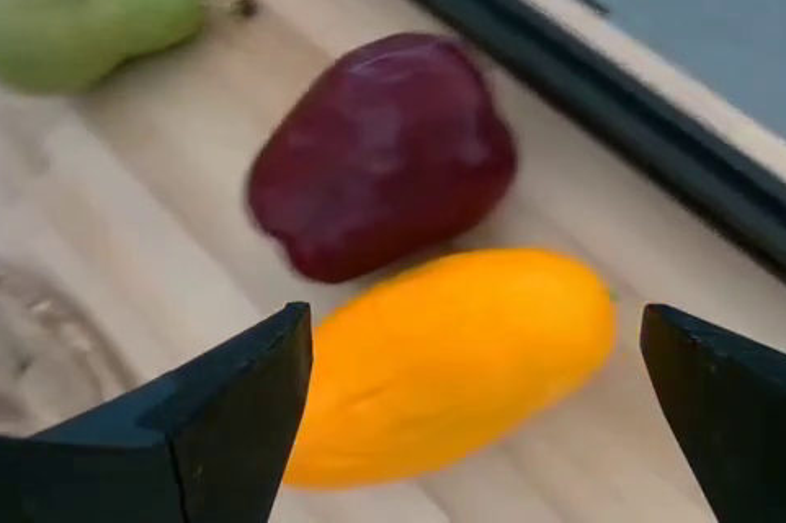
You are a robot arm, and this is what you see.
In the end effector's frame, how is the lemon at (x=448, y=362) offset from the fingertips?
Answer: You'd move 1 cm left, 2 cm down and 2 cm forward.
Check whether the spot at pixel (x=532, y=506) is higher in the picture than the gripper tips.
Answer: No.
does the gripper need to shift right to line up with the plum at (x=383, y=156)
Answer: no
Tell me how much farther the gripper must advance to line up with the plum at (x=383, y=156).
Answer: Looks like 4 cm.
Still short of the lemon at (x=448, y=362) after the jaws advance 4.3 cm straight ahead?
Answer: no
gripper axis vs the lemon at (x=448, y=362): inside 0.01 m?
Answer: no
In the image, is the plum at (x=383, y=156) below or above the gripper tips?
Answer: The plum at (x=383, y=156) appears above the gripper tips in the image.
